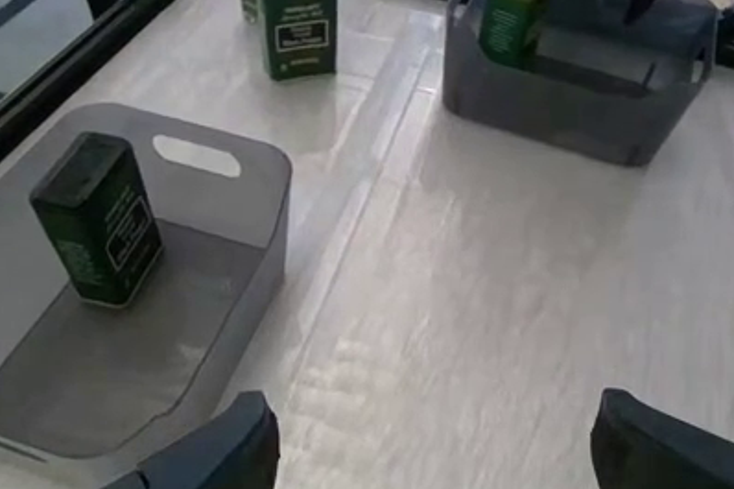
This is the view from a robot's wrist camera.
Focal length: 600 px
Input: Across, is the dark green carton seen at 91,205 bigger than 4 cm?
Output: yes
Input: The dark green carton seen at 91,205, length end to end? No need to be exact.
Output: 9 cm
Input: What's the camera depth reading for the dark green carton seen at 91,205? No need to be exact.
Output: 33 cm
